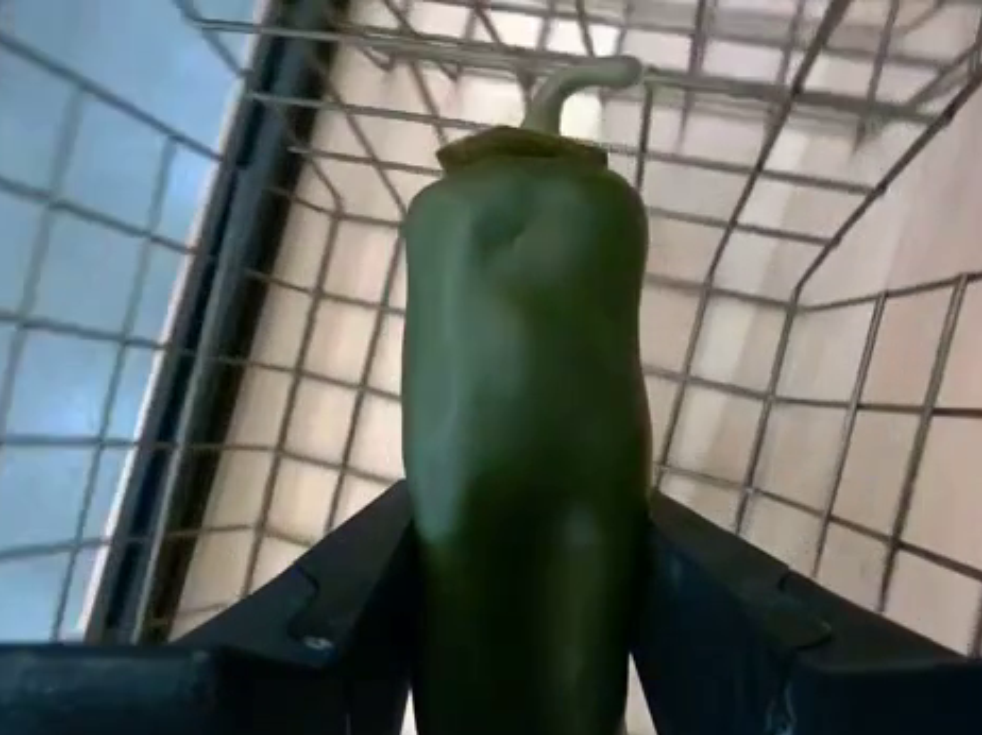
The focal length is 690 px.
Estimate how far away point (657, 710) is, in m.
0.085
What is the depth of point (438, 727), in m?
0.086
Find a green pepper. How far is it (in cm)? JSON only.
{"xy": [526, 415], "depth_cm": 8.2}
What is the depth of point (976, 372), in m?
0.197
